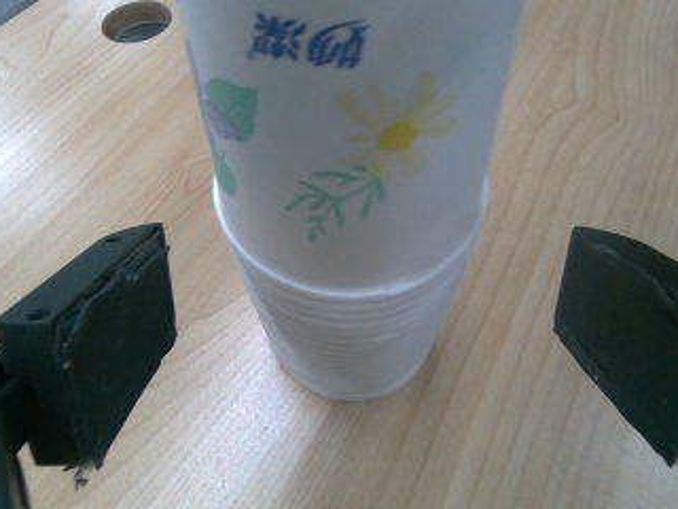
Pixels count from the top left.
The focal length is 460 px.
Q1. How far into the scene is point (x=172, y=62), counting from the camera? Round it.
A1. The camera sees point (x=172, y=62) at a depth of 30cm.

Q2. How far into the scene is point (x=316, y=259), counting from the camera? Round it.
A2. The camera sees point (x=316, y=259) at a depth of 10cm.

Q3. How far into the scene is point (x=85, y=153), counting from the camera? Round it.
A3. The camera sees point (x=85, y=153) at a depth of 26cm.

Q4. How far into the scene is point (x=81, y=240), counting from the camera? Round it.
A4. The camera sees point (x=81, y=240) at a depth of 23cm.

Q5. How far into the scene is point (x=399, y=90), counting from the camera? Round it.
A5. The camera sees point (x=399, y=90) at a depth of 7cm.

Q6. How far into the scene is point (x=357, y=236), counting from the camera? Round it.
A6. The camera sees point (x=357, y=236) at a depth of 9cm.

